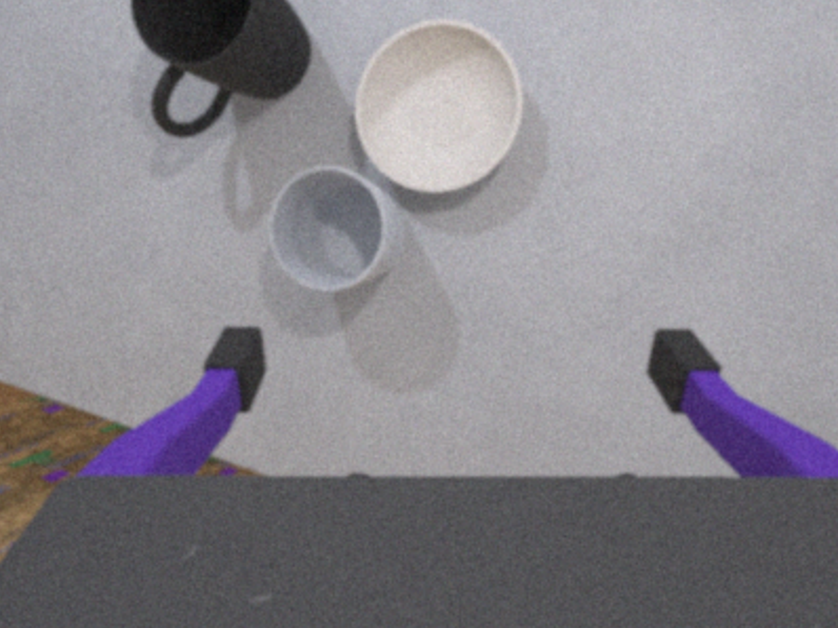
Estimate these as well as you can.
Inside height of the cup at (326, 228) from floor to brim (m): 0.068
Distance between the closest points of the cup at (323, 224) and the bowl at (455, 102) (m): 0.010
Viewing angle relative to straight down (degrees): 13
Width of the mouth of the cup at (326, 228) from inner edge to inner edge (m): 0.069
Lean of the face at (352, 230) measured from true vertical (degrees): 90
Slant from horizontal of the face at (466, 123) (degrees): 0
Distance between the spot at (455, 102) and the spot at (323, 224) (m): 0.125
